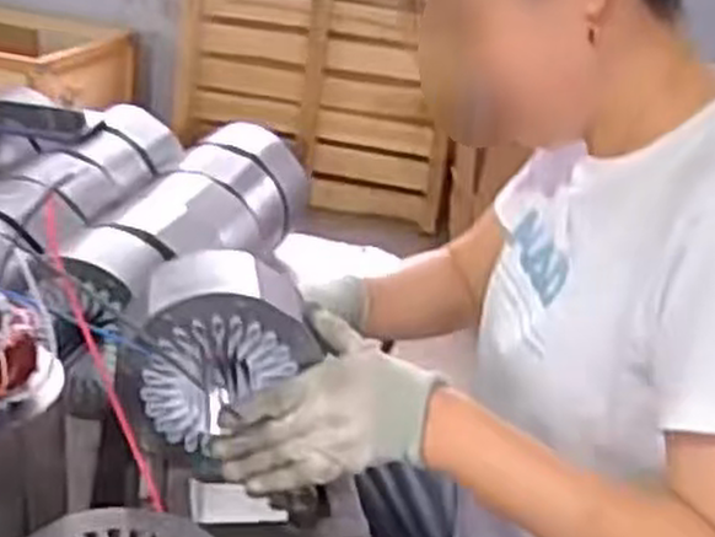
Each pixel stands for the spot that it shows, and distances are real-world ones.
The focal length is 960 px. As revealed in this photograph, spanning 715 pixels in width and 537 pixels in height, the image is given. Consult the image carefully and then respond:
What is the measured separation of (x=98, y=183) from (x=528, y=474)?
22.75 inches

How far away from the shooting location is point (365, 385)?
0.687m

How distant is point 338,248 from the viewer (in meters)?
1.226

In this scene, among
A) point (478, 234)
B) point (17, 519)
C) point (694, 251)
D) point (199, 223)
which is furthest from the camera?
point (478, 234)

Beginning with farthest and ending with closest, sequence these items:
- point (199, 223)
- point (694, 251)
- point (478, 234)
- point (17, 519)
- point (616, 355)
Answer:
point (478, 234)
point (199, 223)
point (616, 355)
point (694, 251)
point (17, 519)

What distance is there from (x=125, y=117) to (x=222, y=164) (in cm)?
17.6

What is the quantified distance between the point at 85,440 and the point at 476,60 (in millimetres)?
447

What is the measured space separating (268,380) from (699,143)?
35.7 centimetres

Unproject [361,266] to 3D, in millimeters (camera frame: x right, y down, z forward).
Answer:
(4, -3, 1205)

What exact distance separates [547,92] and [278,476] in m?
0.369

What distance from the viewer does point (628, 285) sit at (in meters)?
0.723

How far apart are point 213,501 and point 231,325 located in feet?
0.505

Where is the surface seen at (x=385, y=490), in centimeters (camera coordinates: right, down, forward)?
(3.4, 28.5, 122.4)

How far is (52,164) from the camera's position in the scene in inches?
41.10

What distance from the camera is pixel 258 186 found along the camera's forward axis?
42.16 inches

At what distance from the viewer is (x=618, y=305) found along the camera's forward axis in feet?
2.396

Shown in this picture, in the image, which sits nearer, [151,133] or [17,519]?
[17,519]

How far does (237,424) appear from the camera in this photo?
695mm

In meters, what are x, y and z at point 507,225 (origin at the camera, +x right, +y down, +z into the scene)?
(0.148, -0.042, 0.967)

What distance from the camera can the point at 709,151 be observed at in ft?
2.281

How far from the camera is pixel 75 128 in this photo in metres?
1.123

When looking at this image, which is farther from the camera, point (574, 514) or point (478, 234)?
point (478, 234)

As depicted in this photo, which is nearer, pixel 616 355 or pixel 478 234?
pixel 616 355
